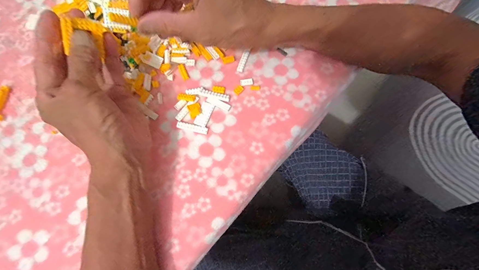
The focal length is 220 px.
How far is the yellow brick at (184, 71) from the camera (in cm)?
29.4
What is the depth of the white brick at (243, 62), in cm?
29.6
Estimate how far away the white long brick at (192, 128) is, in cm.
27.4
